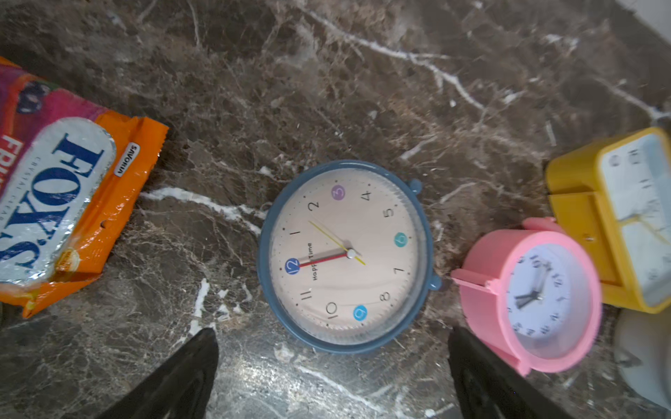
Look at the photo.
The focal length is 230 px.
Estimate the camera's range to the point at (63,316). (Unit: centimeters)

15.8

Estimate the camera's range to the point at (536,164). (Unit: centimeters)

24.1

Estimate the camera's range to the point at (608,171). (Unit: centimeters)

20.5

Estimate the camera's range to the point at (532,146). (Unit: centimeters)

24.1

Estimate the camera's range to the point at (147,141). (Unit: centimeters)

15.7

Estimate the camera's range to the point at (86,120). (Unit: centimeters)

14.4

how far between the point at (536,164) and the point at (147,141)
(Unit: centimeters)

34.4

